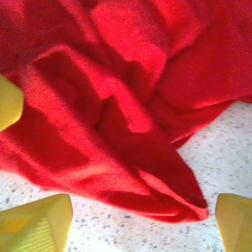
The picture puts the shirt at (181, 202) at a depth of 15.5 centimetres.
The picture puts the spot at pixel (0, 159) at a depth of 18.9 centimetres.
The picture puts the spot at pixel (180, 194) at a depth of 15.5 centimetres.
The picture puts the spot at pixel (92, 63) at a depth of 15.3 centimetres.
The picture puts the spot at pixel (144, 92) at a depth of 17.3 centimetres.
The picture puts the spot at pixel (118, 54) at a depth of 16.0 centimetres.
The spot at pixel (214, 182) has a depth from the camera of 17.9 centimetres.
